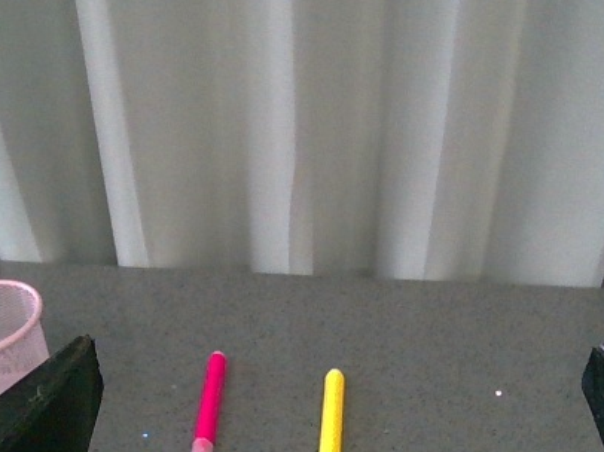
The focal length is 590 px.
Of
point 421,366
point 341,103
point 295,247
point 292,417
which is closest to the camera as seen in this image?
point 292,417

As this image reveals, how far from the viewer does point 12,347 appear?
0.382m

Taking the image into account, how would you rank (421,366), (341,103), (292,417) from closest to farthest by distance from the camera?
(292,417), (421,366), (341,103)

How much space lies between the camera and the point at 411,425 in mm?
460

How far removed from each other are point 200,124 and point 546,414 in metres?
0.417

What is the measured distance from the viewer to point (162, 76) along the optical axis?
0.566 meters

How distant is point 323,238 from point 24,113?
1.101 ft

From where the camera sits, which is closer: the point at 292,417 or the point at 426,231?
the point at 292,417

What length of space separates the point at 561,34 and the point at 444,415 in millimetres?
346

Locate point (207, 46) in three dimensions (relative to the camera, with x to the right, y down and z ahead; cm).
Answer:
(-9.3, -17.6, 57.8)

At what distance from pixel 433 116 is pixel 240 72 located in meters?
0.191

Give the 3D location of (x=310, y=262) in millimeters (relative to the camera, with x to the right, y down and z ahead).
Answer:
(9, 40, 655)

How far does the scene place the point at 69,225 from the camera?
68.6 cm

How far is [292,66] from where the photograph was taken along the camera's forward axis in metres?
0.532

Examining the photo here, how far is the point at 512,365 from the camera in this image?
0.521 metres

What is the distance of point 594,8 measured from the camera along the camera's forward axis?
0.508 metres

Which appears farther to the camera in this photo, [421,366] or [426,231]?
[426,231]

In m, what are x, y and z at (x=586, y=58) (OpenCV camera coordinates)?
(0.252, -0.148, 0.527)

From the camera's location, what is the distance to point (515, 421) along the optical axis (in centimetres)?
46.4

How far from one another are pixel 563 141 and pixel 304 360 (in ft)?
1.051

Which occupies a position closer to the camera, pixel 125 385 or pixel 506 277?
pixel 125 385

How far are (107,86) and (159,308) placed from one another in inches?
8.66

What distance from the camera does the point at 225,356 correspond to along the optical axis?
0.529m
